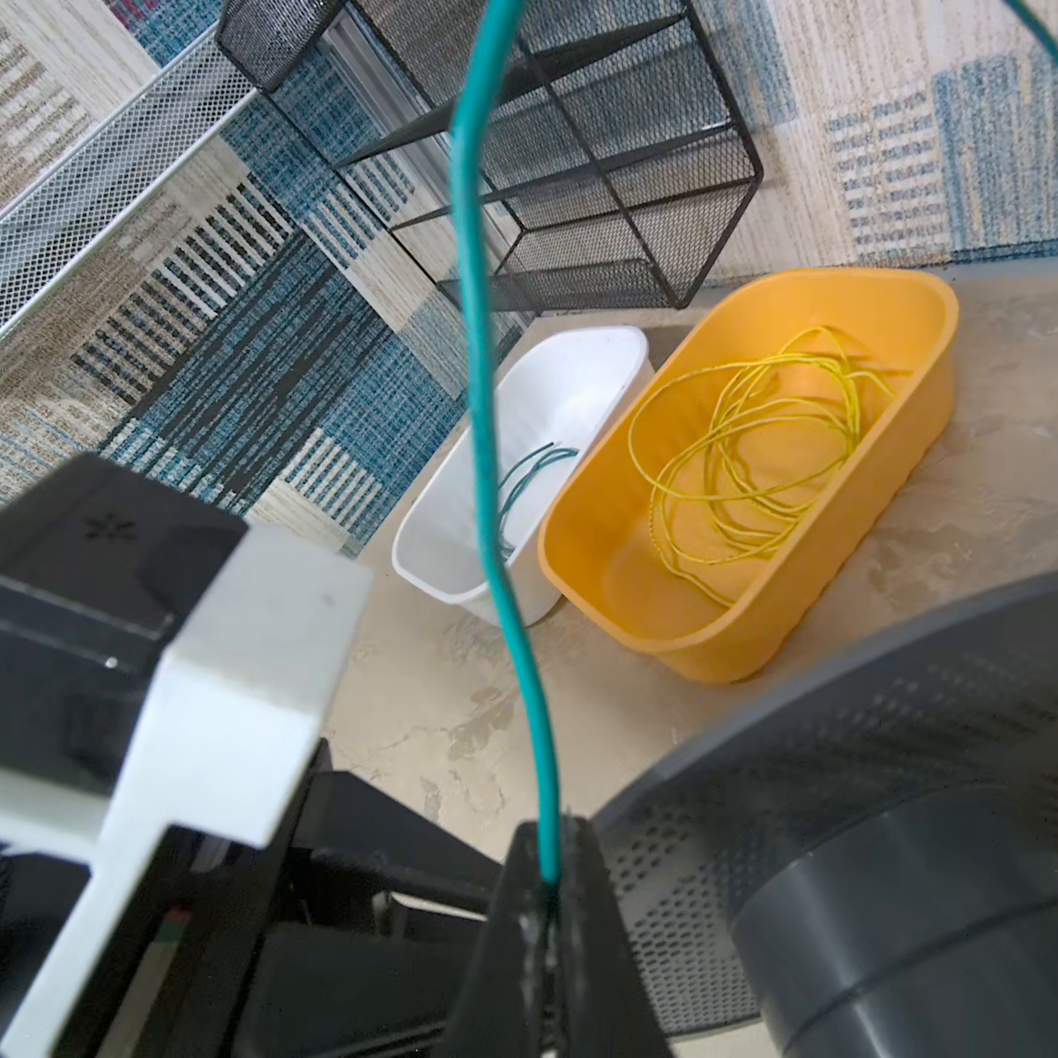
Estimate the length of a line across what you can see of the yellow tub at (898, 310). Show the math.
Physical size ≈ 16.6 cm
Edge pixels: (661, 368), (869, 529)
Size in pixels = √((869 - 661)² + (529 - 368)²) = 263 px
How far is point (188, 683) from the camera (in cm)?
7.1
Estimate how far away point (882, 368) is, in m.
0.36
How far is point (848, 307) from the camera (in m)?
0.36
